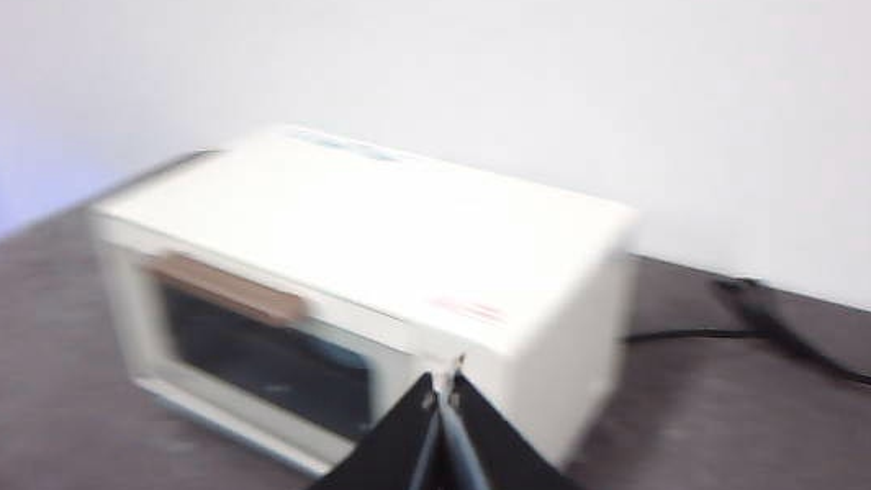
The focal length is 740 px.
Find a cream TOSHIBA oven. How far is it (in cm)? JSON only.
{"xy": [300, 271], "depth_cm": 46.5}
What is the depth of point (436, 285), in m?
0.45
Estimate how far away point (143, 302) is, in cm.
60.0
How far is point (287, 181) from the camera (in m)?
0.58
